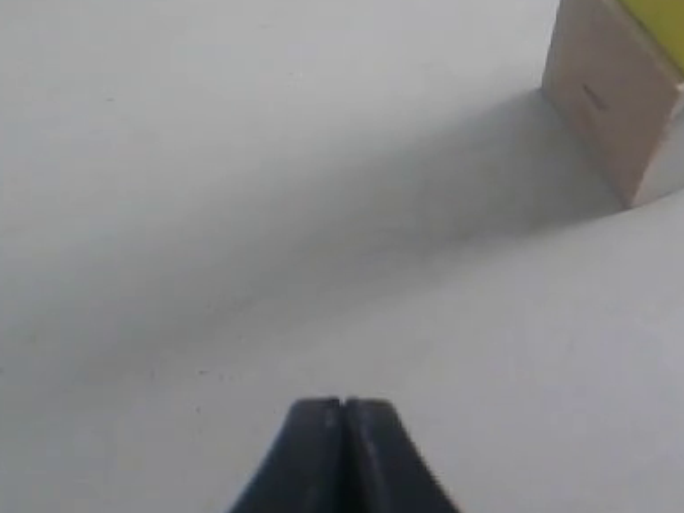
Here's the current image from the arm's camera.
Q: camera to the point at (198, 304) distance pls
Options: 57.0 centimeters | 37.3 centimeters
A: 37.3 centimeters
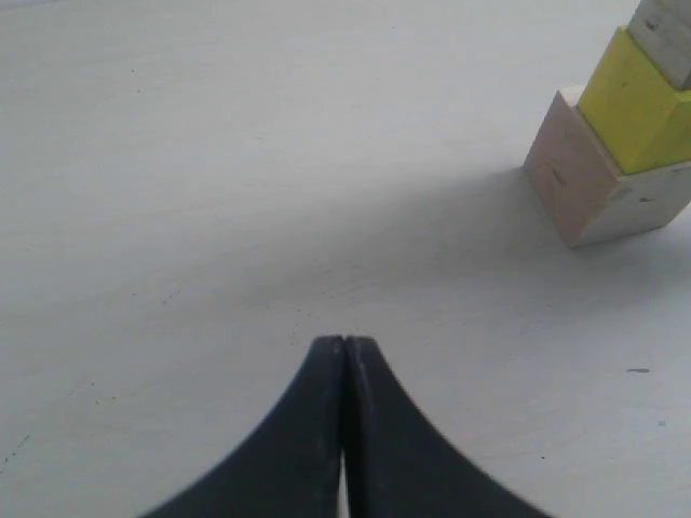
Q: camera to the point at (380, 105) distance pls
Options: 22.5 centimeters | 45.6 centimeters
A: 45.6 centimeters
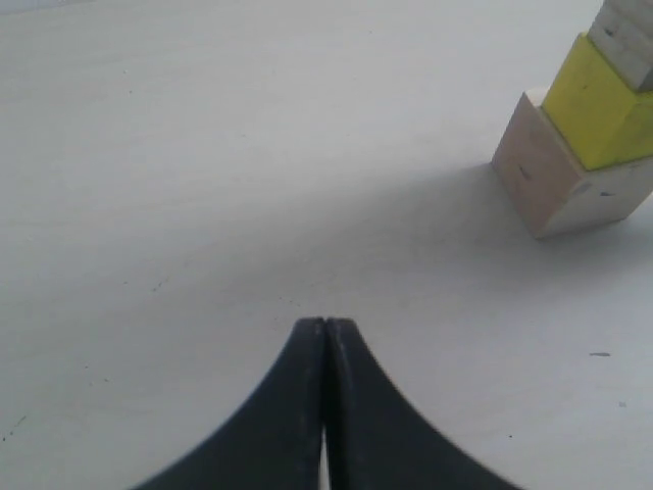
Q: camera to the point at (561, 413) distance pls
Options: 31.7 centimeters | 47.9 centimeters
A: 31.7 centimeters
